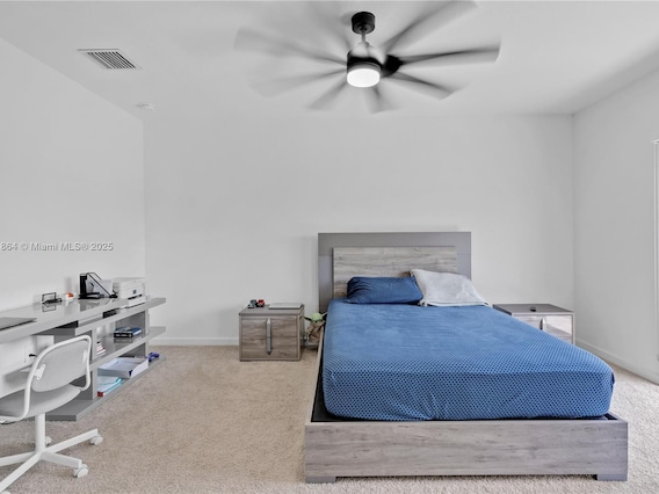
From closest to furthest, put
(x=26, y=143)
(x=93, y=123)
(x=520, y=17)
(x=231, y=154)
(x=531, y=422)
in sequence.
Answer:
(x=531, y=422) < (x=520, y=17) < (x=26, y=143) < (x=93, y=123) < (x=231, y=154)

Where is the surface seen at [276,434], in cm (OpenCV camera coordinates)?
(-33, 118, 238)

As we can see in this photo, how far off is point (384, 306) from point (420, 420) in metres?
1.62

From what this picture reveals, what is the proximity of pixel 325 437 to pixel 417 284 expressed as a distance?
7.42ft

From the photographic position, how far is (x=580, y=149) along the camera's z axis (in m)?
4.03

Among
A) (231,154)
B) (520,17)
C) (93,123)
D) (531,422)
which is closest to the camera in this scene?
(531,422)

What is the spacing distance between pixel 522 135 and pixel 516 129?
92mm

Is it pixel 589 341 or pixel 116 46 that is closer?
pixel 116 46

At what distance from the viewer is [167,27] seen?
2.44m

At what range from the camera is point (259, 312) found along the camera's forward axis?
12.6 feet

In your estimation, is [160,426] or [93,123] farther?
[93,123]

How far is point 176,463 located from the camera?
6.86 ft

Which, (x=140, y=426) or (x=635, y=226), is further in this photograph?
(x=635, y=226)

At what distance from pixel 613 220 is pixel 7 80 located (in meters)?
5.11

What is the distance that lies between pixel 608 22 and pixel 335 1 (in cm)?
174

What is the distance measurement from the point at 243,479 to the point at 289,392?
1119mm

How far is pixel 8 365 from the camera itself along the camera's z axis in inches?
103

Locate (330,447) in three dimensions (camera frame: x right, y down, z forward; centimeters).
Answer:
(0, 98, 186)

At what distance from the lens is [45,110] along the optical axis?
3.00 meters

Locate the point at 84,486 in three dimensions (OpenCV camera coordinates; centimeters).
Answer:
(-122, 120, 190)

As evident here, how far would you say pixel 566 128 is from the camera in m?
4.16

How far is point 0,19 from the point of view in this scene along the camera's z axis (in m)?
2.37

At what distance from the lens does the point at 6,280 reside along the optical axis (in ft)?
8.72
